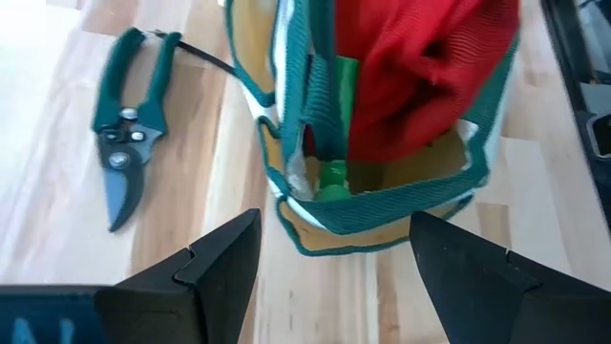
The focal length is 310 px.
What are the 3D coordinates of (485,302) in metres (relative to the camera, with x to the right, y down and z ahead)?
(0.040, 0.029, 0.069)

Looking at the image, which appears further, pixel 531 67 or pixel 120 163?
pixel 531 67

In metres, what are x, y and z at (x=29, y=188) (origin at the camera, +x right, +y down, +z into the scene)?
(-0.194, 0.010, 0.213)

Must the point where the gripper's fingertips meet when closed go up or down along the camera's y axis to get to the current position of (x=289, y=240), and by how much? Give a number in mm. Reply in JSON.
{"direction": "down", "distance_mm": 30}

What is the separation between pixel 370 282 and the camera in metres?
0.233

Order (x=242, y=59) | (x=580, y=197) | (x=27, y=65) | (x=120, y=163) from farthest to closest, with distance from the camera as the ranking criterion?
(x=580, y=197) → (x=27, y=65) → (x=120, y=163) → (x=242, y=59)

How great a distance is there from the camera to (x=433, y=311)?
0.234 metres

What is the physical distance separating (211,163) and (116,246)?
86mm

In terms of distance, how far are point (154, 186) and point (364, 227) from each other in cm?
17.7

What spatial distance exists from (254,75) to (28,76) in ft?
0.689

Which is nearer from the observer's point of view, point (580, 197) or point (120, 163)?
point (120, 163)

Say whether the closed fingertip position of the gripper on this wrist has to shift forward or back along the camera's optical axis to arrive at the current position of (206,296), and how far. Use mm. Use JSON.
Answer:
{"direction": "back", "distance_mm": 46}

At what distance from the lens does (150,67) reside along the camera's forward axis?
0.854 feet

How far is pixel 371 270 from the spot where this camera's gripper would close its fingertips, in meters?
0.144

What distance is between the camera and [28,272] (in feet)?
0.643

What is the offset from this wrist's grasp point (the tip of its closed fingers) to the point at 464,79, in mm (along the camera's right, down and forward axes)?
(52, -56, 11)

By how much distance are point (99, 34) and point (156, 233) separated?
184 millimetres

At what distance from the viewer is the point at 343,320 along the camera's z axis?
0.723 ft

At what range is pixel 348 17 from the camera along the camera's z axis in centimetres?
13.7

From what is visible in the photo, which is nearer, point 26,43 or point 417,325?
point 417,325

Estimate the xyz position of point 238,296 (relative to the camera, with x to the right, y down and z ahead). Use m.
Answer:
(-0.019, 0.033, 0.083)

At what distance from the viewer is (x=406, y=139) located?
15.0 cm

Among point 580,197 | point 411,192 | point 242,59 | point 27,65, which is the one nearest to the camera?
point 411,192

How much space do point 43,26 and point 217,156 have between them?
18.7cm

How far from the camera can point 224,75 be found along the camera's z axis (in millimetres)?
273

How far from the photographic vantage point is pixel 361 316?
224 millimetres

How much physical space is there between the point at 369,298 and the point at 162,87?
0.229 meters
